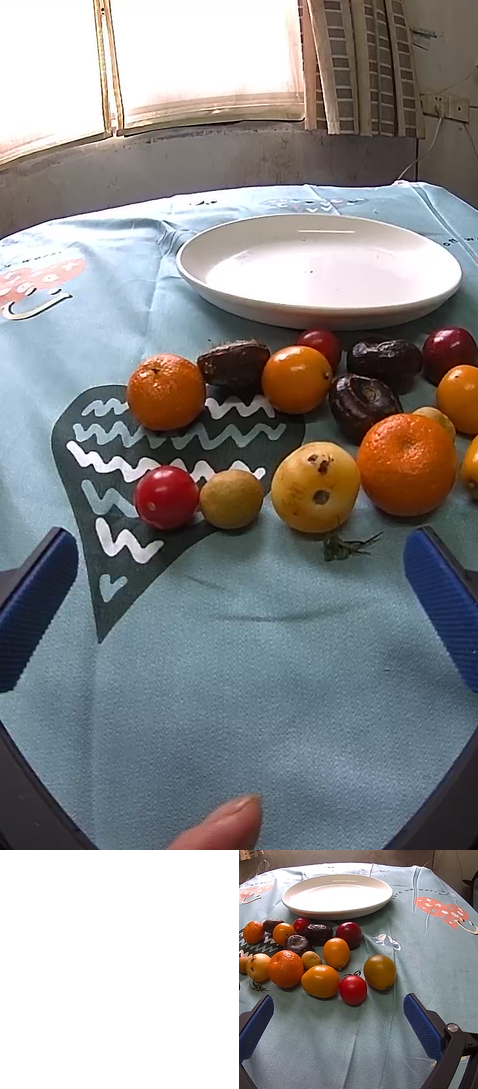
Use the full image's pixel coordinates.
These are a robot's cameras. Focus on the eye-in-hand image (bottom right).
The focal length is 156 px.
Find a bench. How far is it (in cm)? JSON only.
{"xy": [455, 968], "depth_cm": 17.4}
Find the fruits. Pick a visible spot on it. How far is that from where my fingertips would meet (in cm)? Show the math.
Where the fingertips would meet: pixel (340, 994), depth ≈ 12.9 cm
Fruits: pixel (320, 981), depth ≈ 15.9 cm
Forward = object depth - fingertip depth = 15.9 - 12.9 = 3.0 cm
Right of the fingertips ≈ -2.1 cm
Down from the fingertips ≈ -0.5 cm
Straight-line distance = √(forward² + right² + down²) = √(3.0² + (-2.1)² + (-0.5)²) = 3.7 cm
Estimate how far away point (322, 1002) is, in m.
0.166
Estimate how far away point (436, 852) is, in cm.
83.0
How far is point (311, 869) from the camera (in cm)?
63.1
